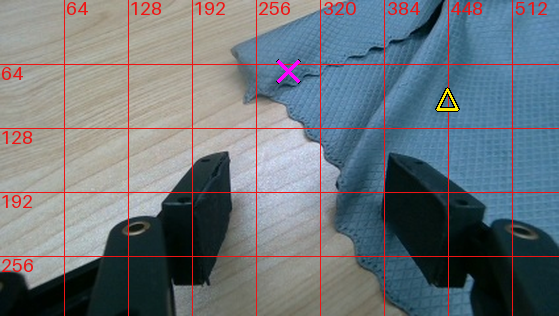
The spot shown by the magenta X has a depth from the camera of 12.5 cm.
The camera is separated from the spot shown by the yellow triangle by 11.8 cm.
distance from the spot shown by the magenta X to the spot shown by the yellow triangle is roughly 6.8 cm
